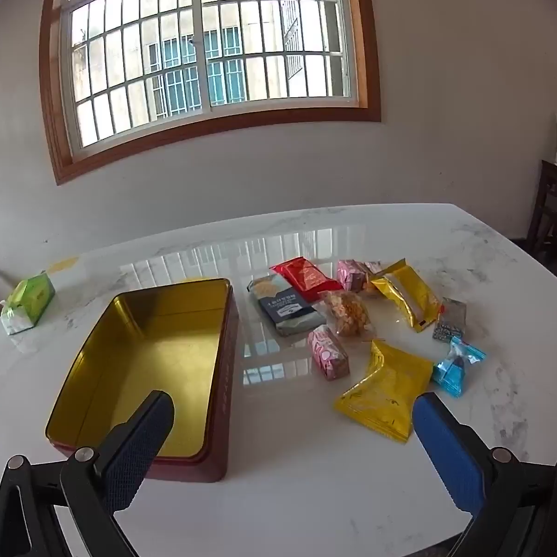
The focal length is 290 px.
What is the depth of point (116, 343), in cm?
33.6
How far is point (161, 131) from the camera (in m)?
0.93
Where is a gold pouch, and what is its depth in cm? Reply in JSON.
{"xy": [379, 395], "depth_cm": 24.3}
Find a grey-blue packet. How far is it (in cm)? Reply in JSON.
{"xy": [286, 311], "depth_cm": 34.4}
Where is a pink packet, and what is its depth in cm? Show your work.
Location: (328, 353)
Opposite edges: (315, 328), (340, 378)
Size in pixels = √((340 − 315)² + (378 − 328)²) = 56 px
Real size ≈ 5.7 cm
Depth = focal length × real size ÷ size in pixels = 290 × 5.7 ÷ 56 = 29.5 cm
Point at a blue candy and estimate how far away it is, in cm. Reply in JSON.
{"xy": [458, 365], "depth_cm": 25.0}
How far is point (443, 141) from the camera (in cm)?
115.4
